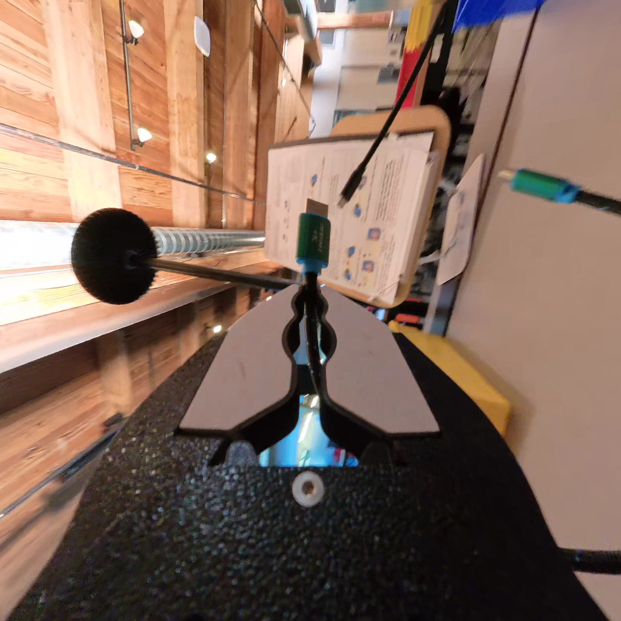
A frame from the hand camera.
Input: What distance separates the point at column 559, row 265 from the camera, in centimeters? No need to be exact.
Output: 24 centimeters.
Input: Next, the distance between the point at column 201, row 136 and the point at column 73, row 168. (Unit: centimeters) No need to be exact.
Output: 152 centimeters.
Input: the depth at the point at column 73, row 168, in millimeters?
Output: 2199 millimeters.
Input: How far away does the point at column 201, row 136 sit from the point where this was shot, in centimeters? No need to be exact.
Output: 319 centimeters.
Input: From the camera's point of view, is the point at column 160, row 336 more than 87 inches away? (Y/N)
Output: Y.
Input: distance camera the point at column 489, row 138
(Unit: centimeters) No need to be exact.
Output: 46 centimeters.
